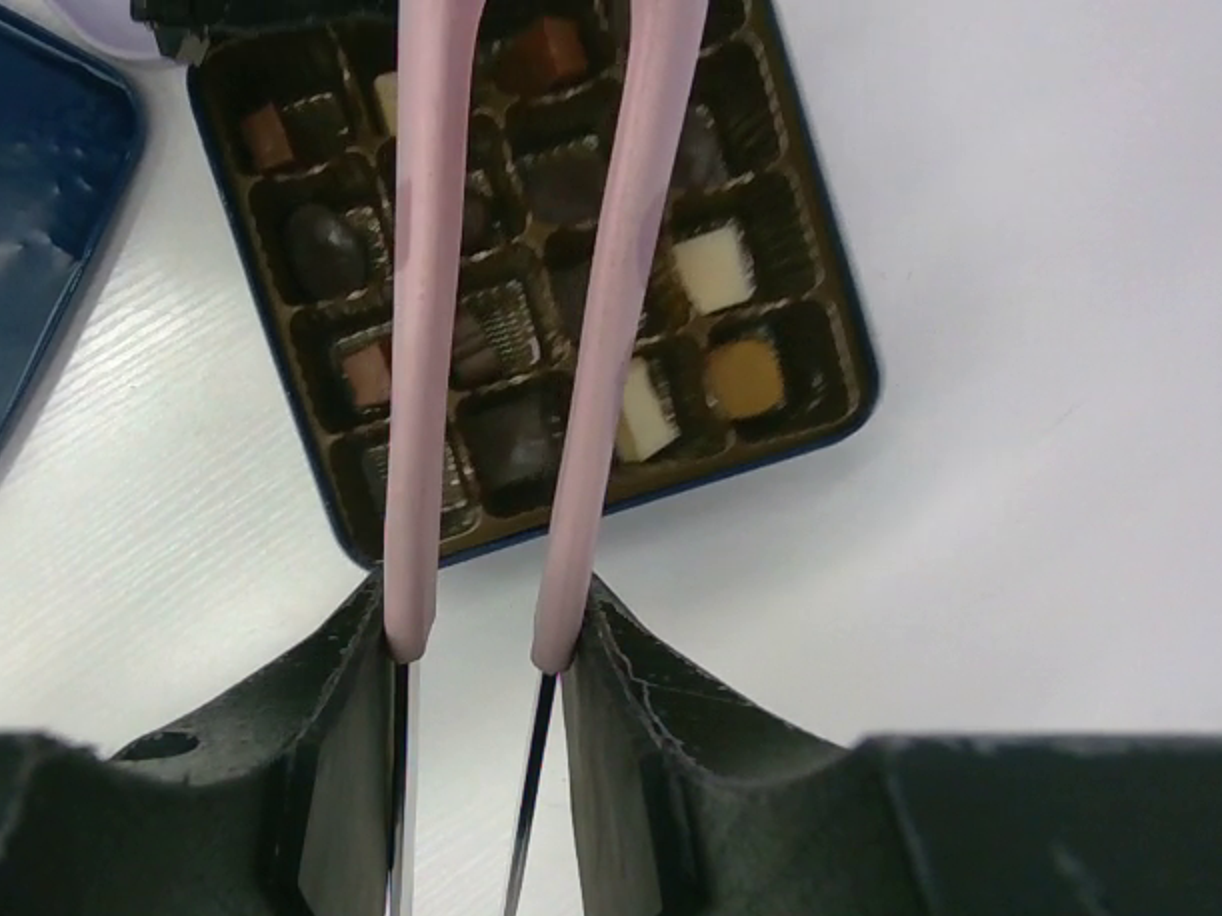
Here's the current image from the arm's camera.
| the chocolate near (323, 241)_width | 2.5 cm |
